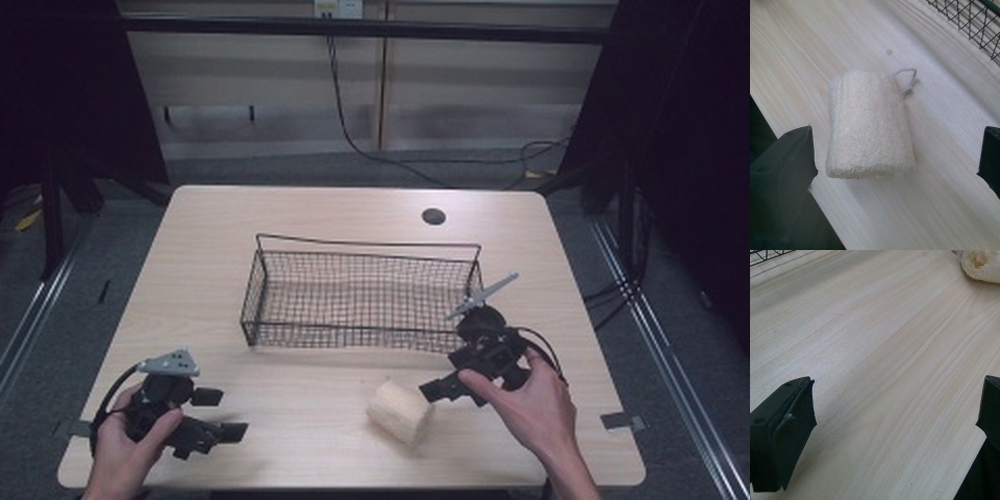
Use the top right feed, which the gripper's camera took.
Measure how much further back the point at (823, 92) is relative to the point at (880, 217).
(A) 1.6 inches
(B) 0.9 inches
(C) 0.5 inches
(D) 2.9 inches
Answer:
A
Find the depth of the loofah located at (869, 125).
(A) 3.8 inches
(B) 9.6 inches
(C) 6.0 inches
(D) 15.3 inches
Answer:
C
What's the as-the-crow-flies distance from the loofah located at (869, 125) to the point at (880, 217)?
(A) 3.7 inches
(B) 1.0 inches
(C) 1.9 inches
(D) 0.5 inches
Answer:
A
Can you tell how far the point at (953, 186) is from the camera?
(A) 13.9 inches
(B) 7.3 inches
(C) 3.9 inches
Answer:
B
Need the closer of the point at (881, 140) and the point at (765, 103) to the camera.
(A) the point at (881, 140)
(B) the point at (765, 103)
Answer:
A
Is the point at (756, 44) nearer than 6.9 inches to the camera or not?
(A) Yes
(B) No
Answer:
B
